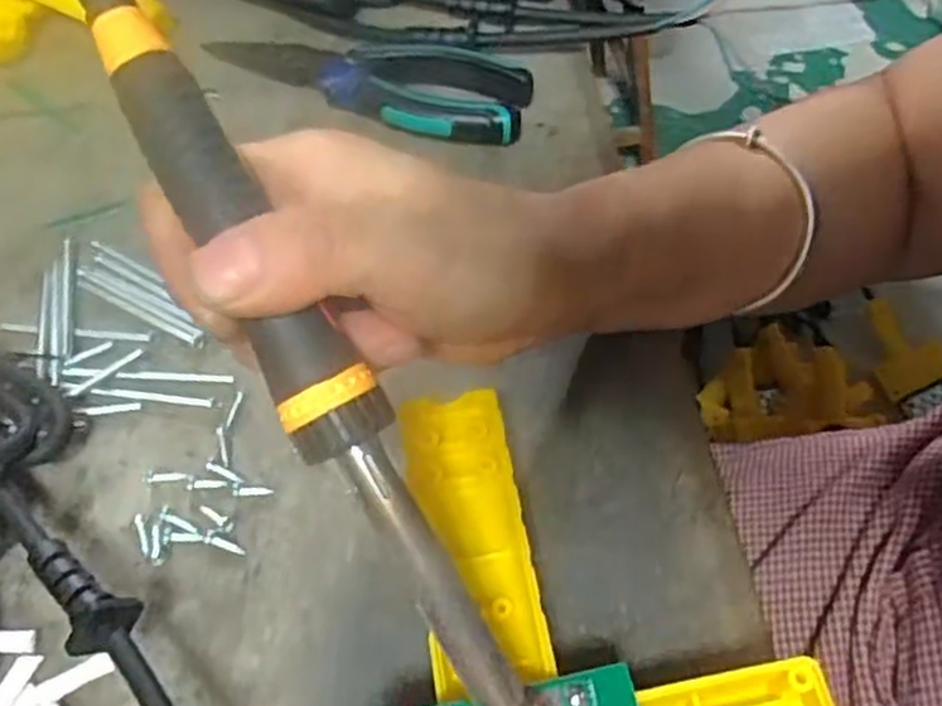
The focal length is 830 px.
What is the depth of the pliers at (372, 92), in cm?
39.6
